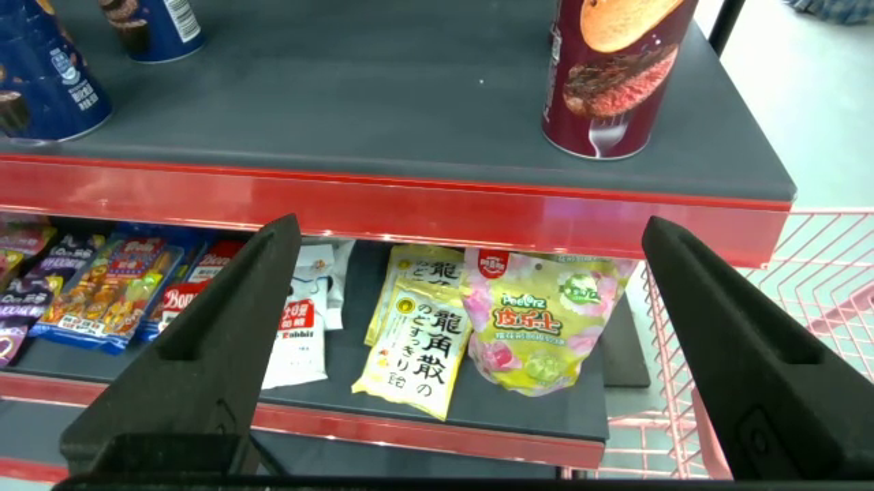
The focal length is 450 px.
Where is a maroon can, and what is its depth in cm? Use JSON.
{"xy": [615, 68], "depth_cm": 22.6}
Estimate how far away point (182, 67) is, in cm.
37.3
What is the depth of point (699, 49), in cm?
35.0
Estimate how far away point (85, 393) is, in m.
0.64
